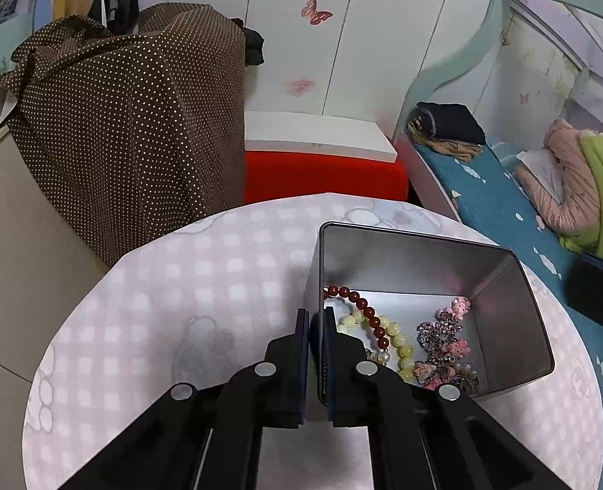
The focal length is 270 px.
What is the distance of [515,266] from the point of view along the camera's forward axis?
14.4cm

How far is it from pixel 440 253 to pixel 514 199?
1.13 m

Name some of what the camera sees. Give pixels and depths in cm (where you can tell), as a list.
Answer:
- blue cover (510,196): 89.7 cm
- white board (318,130): 103.5 cm
- silver metal tin (507,300): 14.9 cm
- round table (209,283): 18.4 cm
- pale yellow bead bracelet (395,340)
- brown dotted cloth (139,113): 35.6 cm

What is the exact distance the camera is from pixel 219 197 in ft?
2.35

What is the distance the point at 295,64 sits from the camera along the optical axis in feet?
3.15

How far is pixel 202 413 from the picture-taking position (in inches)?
2.56

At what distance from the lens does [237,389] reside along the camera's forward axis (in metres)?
0.07

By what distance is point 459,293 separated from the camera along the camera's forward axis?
0.634 feet

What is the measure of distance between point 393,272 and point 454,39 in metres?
1.31

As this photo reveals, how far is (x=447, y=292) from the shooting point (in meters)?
0.19

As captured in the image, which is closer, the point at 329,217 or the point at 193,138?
the point at 329,217

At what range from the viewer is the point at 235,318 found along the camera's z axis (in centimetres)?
17.0

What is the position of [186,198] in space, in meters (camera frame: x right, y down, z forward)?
(-0.233, -0.095, 0.502)

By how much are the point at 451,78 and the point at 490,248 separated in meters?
1.27

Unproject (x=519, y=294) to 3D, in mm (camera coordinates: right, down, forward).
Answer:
(149, 34, 137)

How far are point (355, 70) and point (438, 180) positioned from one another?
0.60 metres

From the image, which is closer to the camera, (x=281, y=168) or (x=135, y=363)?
(x=135, y=363)

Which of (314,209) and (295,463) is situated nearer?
(295,463)
